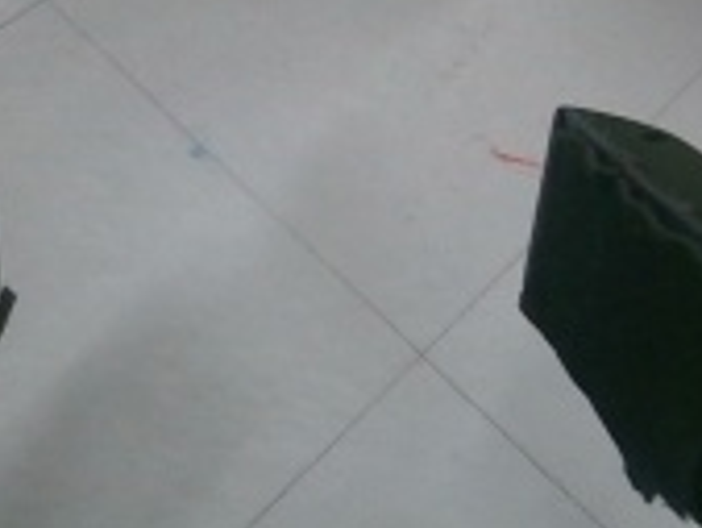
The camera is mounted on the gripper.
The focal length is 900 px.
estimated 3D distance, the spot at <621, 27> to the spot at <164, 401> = 0.114 m
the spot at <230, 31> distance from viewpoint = 0.164 m
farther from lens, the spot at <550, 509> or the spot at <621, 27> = the spot at <621, 27>
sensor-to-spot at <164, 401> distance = 0.133 m
